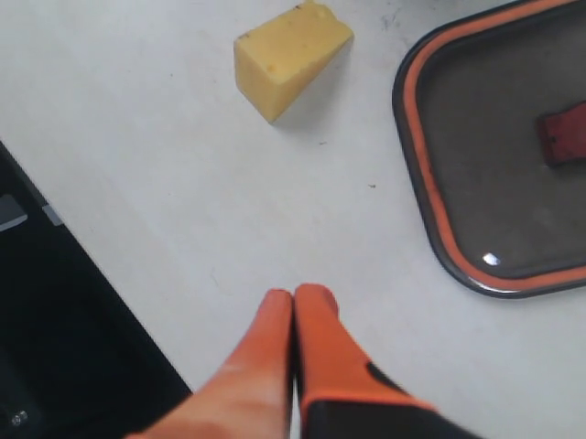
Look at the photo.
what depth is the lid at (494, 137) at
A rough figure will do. About 25 cm.
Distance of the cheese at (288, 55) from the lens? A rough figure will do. About 23 cm.
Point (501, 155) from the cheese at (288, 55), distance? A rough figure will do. About 13 cm.
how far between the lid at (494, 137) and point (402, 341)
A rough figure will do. About 13 cm.
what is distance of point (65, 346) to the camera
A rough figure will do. About 42 cm.
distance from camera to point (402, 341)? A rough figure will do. About 26 cm.
